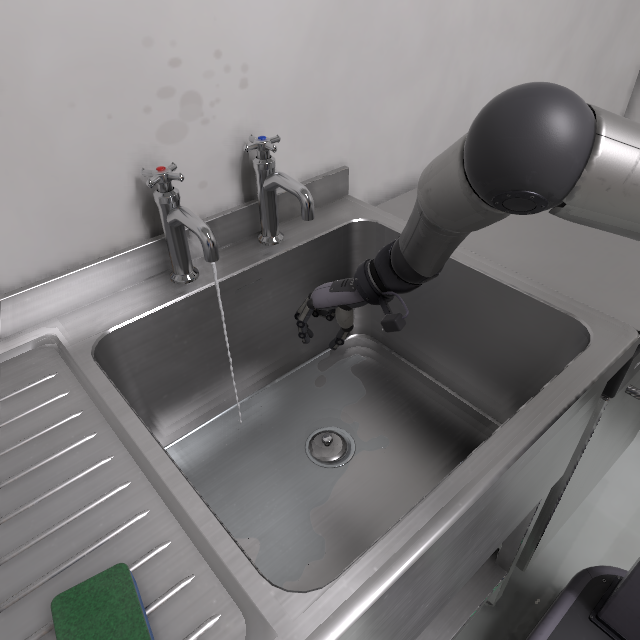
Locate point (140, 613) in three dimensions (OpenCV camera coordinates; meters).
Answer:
(-0.148, 0.242, 0.424)

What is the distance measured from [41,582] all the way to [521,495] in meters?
0.593

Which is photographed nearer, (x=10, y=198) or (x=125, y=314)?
(x=10, y=198)

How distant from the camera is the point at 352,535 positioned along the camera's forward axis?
797 millimetres

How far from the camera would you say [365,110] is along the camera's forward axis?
102.4 centimetres

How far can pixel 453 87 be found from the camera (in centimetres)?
117.2

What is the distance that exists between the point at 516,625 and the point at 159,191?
4.195ft

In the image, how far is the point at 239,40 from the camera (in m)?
0.782

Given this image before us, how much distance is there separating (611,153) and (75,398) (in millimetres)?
632

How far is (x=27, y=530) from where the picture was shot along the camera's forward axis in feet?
1.701

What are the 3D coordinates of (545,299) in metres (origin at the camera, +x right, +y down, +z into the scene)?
(0.346, -0.031, 0.790)

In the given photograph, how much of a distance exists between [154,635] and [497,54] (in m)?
1.321

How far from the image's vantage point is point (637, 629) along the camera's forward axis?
3.152ft

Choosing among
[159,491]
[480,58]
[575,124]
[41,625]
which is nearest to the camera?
[575,124]

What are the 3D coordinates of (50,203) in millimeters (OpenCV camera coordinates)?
(-373, -161, 711)

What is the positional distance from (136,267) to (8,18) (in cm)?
36.1

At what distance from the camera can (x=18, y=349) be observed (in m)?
0.726

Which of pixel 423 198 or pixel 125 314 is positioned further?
pixel 125 314

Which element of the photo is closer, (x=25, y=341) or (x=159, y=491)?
(x=159, y=491)

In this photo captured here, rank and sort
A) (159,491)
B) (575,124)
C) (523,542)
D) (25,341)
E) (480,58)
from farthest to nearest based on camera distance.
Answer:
(480,58) → (523,542) → (25,341) → (159,491) → (575,124)

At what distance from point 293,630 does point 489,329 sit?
0.605 m

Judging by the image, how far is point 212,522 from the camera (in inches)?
20.26

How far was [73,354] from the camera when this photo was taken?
71.3 cm
